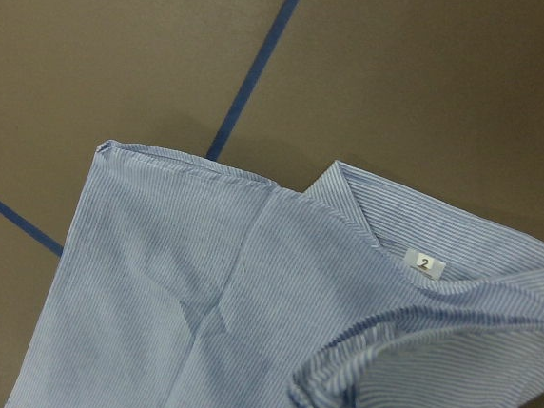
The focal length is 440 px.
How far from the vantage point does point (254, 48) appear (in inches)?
13.07

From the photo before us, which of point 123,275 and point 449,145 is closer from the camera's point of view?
point 449,145

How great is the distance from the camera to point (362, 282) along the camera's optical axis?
29.8 centimetres

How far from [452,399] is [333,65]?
0.229m

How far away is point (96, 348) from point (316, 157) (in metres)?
0.244

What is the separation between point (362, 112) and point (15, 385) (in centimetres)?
38.5

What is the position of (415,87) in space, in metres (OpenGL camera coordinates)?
(0.097, 0.079, -0.301)

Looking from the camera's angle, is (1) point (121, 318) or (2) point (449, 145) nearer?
(2) point (449, 145)

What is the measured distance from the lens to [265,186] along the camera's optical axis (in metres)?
0.315

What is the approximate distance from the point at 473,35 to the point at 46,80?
34.6cm

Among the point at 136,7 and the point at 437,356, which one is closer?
the point at 437,356

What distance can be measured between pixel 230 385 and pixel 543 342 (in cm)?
21.3

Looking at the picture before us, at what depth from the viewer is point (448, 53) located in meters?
0.295

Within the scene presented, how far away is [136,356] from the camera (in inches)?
14.19

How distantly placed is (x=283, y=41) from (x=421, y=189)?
0.147m

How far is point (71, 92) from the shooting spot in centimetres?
37.8

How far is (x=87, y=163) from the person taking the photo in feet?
1.223

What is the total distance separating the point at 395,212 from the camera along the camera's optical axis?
0.291 metres

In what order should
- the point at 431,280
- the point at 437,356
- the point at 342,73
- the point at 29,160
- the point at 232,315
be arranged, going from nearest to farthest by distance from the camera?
the point at 437,356
the point at 431,280
the point at 342,73
the point at 232,315
the point at 29,160

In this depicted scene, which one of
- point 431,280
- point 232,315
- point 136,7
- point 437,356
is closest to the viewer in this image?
point 437,356

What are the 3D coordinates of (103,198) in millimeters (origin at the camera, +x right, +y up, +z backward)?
(-139, 5, -359)

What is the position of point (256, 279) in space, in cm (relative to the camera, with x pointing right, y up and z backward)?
(-1.2, -5.5, -32.3)

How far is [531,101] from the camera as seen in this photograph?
0.281 m
